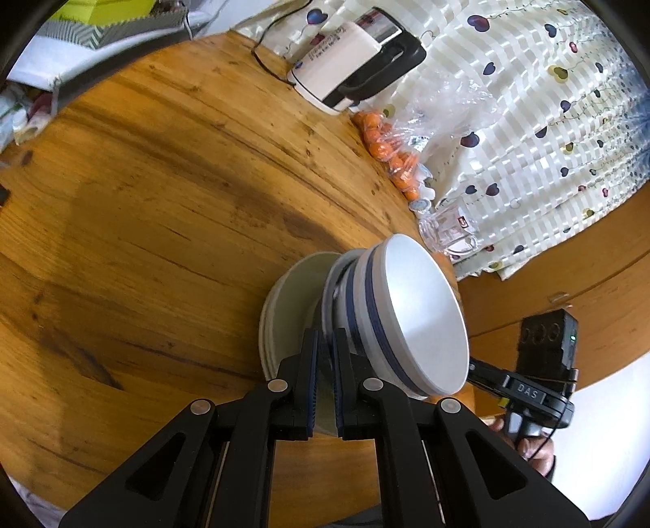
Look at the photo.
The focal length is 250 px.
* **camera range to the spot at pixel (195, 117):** 193 millimetres
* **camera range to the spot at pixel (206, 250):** 166 millimetres
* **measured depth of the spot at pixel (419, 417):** 66 millimetres
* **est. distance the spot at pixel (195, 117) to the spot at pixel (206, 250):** 152 millimetres
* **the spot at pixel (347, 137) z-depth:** 435 millimetres
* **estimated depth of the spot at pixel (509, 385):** 147 millimetres
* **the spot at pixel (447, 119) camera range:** 400 millimetres
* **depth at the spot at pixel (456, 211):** 432 millimetres
